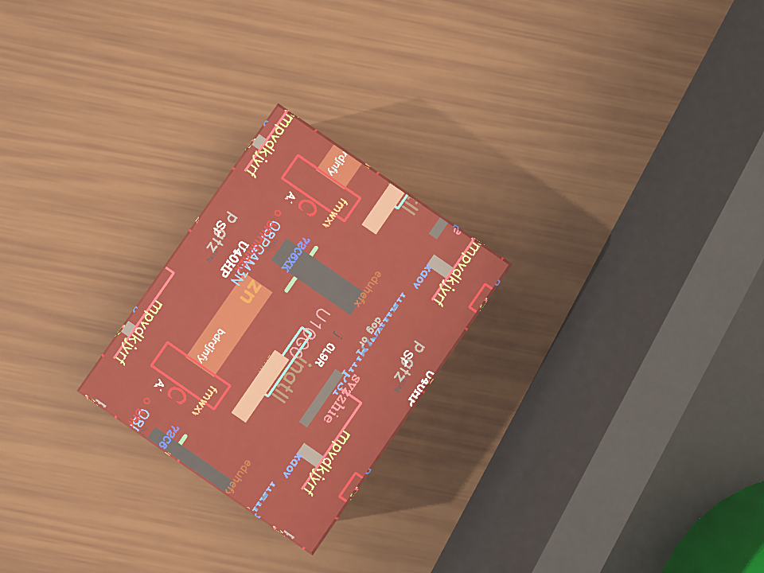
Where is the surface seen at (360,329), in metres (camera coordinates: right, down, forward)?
(-0.005, 0.011, 0.188)

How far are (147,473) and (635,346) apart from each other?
14.4 centimetres

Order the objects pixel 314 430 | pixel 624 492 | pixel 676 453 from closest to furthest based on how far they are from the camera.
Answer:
pixel 624 492 < pixel 314 430 < pixel 676 453

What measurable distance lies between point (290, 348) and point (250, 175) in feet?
0.151

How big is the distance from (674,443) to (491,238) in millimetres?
80

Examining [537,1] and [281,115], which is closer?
[281,115]

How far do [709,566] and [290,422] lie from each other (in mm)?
116

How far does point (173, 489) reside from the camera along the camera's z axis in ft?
0.707

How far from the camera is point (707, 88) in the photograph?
19.8 centimetres

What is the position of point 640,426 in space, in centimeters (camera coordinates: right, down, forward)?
(5.0, 2.7, 14.2)

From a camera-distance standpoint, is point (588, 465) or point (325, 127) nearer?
point (588, 465)

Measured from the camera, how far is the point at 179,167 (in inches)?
8.60

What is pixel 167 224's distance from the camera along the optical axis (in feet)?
0.715

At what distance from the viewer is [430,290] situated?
18.9cm

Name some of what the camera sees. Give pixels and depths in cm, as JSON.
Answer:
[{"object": "box", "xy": [294, 329], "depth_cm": 18.8}]

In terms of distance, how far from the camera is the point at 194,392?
18.8 centimetres

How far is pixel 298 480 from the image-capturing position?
0.614 feet

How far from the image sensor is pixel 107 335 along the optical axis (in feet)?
0.711
